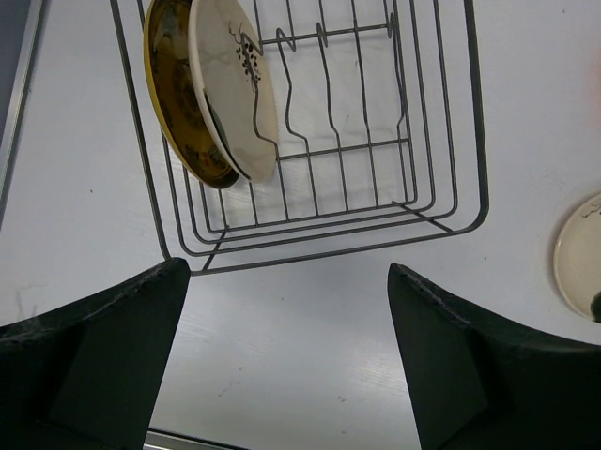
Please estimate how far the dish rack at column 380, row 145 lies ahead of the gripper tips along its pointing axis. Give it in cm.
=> 22.8 centimetres
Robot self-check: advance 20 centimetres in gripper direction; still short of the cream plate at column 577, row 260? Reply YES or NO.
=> NO
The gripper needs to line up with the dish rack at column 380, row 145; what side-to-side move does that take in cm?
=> right by 8.7 centimetres
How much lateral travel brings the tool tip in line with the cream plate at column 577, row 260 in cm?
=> right by 31.3 centimetres
